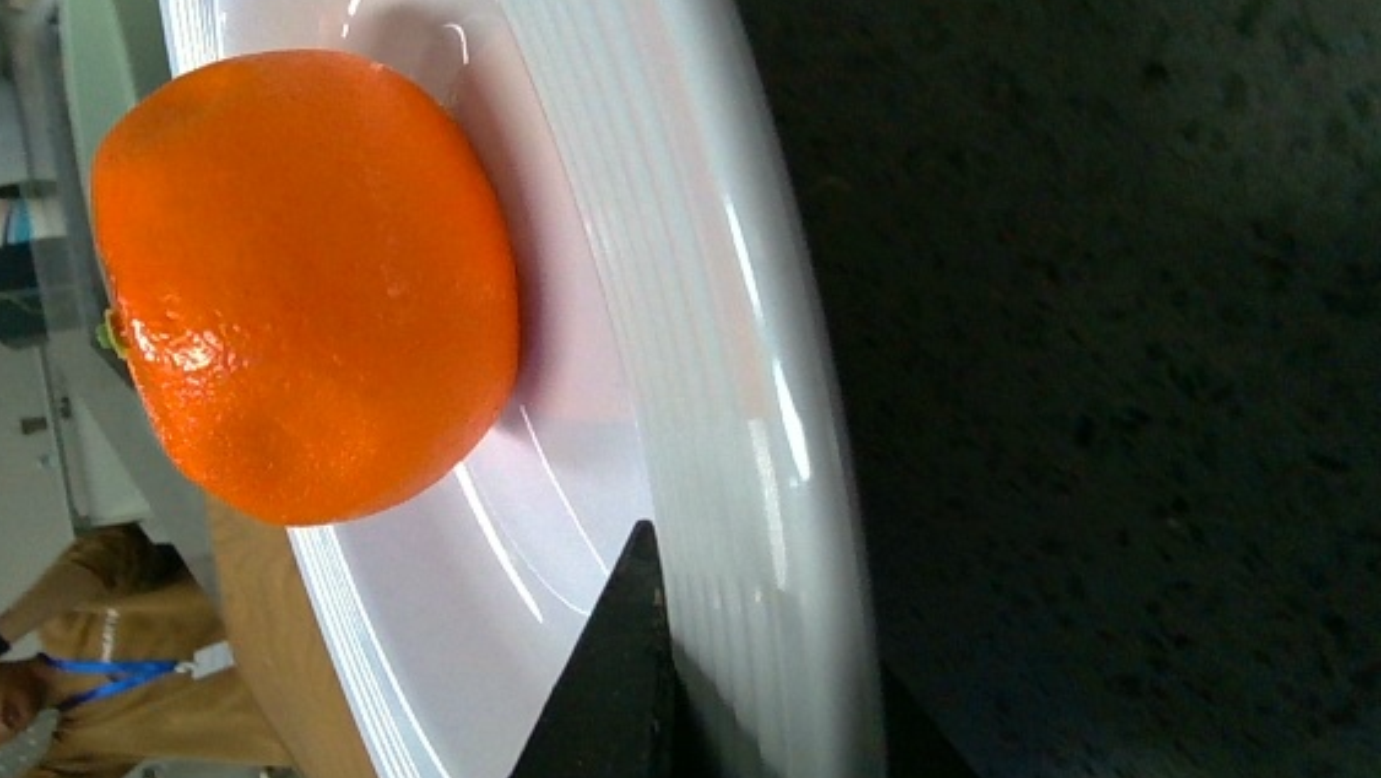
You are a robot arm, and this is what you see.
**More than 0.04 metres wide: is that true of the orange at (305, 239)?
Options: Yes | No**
Yes

